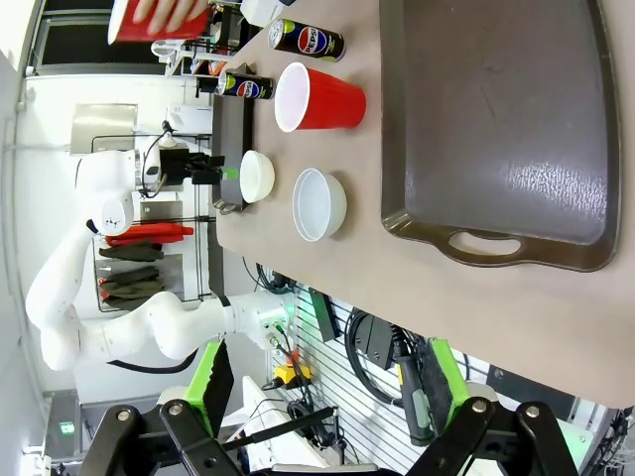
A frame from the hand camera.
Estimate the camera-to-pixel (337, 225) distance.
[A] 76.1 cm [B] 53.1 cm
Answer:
B
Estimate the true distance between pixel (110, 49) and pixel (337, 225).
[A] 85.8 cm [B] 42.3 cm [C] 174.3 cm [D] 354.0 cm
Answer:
D
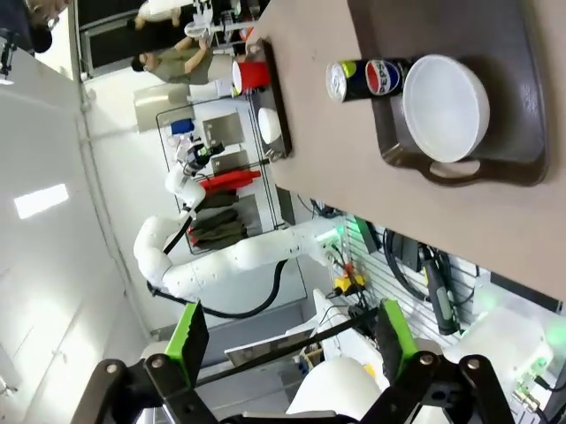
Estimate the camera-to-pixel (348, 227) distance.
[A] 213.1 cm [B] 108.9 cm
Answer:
B
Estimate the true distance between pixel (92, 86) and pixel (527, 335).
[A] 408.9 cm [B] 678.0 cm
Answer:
A
